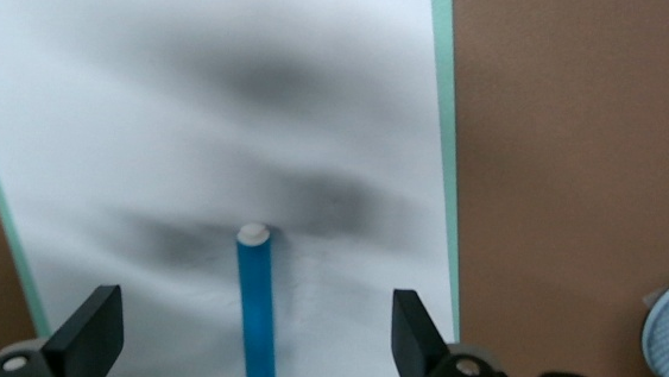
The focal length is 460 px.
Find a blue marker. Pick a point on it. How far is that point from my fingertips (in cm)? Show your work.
Where the fingertips would meet: pixel (261, 300), depth: about 16.4 cm
Blue marker: pixel (253, 240), depth: about 21.5 cm
Forward = object depth - fingertip depth = 21.5 - 16.4 = 5.1 cm
Right of the fingertips: about -0.7 cm
Down from the fingertips: about -0.9 cm
Distance = sqrt(forward^2 + right^2 + down^2) = sqrt(5.1^2 + (-0.7)^2 + (-0.9)^2) = 5.2 cm
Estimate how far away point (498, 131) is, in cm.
21.3
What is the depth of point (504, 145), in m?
0.215
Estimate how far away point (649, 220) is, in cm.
22.5
